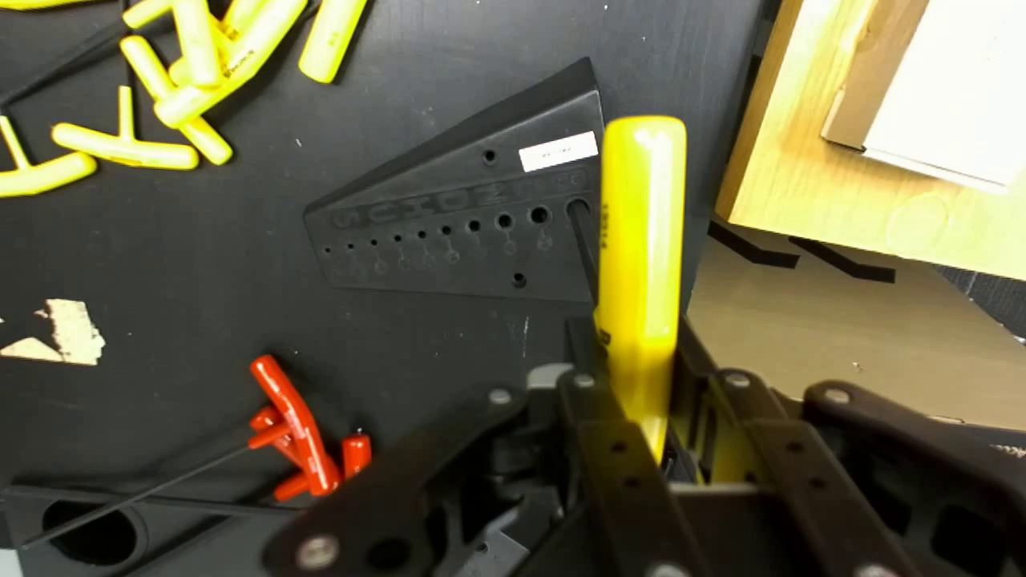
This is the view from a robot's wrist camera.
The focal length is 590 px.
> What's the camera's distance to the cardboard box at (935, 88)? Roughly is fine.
30 centimeters.
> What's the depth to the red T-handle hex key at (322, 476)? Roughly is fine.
42 centimeters.
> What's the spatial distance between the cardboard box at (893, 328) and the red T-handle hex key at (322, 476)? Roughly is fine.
67 centimeters.
